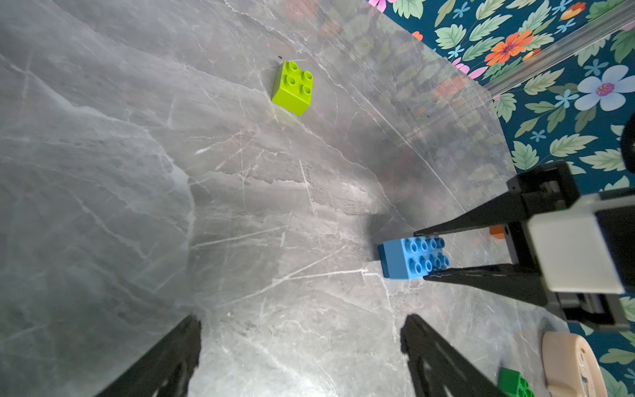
**A horizontal line sweeps down the photo from the top edge. Which of the light-blue studded plastic brick near x=411, y=257 or the lime brick near x=292, y=94 does it touch first?**
the lime brick

**Sliding a ruler held flat across the picture from its bottom edge upward, which of the light-blue studded plastic brick near x=411, y=257 or the lime brick near x=292, y=94 does the ruler reach first?**
the light-blue studded plastic brick

**In a mirror-image copy of the picture, is the light-blue studded plastic brick near x=411, y=257 farther right than the lime brick near x=292, y=94?**
no

